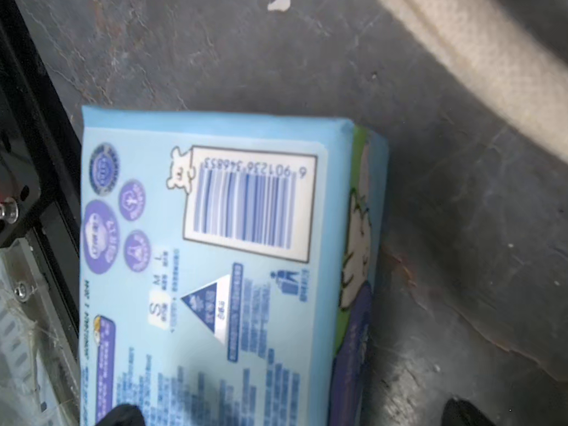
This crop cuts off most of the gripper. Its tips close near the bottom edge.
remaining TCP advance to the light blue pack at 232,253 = 1.9cm
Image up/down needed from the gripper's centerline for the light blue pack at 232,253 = Up
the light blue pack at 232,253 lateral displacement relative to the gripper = Left by 1.6cm
